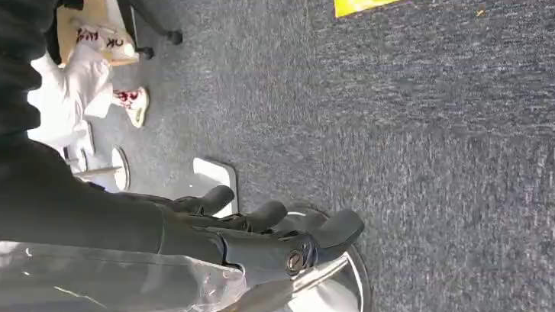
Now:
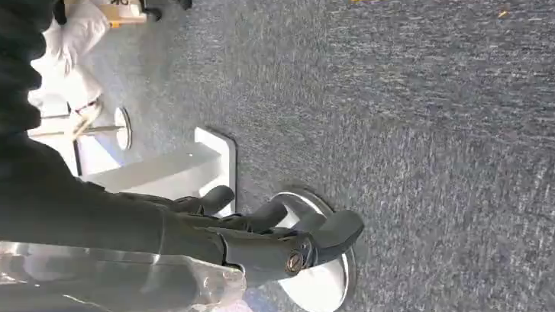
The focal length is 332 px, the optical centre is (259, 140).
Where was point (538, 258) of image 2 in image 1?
[554, 249]
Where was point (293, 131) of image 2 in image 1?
[291, 150]
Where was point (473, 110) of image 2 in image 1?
[466, 107]
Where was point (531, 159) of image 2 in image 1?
[530, 148]
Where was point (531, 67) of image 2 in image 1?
[515, 59]
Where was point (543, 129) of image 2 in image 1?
[536, 117]
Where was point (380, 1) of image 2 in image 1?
[363, 15]
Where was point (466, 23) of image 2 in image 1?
[447, 25]
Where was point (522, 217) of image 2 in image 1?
[530, 207]
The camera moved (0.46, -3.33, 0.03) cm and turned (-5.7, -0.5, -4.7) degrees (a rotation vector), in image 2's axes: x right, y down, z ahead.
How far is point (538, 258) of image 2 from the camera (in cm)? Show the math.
Match in image 1: (554, 249)
Lens distortion: small
With the camera's turn undone = (554, 249) rotated by (5.7, 0.5, 4.7) degrees = (542, 237)
Disparity in y = 237 - 258 = -21 px
Pixels from centre = 237 - 140 = 97 px
Depth = (focal length * move down - pixels from centre * move ahead) / disparity = (332 * (-3.33) - 97 * 0.03) / (-21) = (-1105.56 - 2.91) / (-21) = -1108.47 / (-21) = 52.8 cm
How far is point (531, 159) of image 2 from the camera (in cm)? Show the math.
Match in image 1: (530, 148)
Lens distortion: small
With the camera's turn undone = (530, 148) rotated by (5.7, 0.5, 4.7) degrees = (534, 137)
Disparity in y = 137 - 159 = -22 px
Pixels from centre = 137 - 140 = -3 px
Depth = (focal length * move down - pixels from centre * move ahead) / disparity = (332 * (-3.33) - (-3) * 0.03) / (-22) = (-1105.56 - (-0.09)) / (-22) = -1105.47 / (-22) = 50.2 cm
